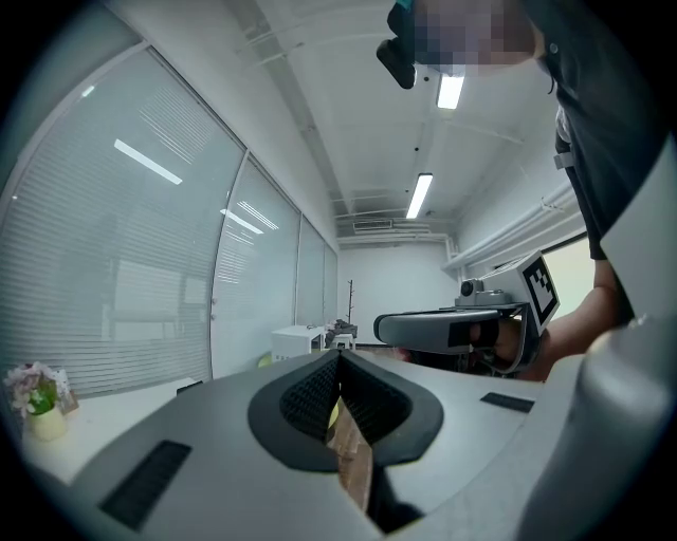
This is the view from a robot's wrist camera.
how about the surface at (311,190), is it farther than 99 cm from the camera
Yes
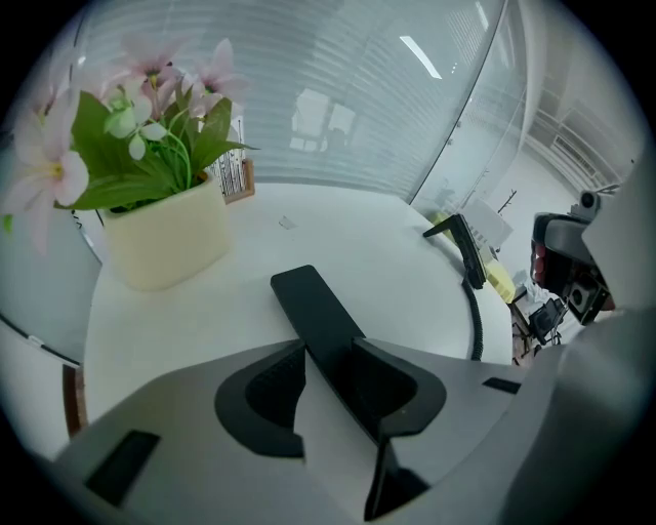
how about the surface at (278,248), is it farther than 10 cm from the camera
Yes
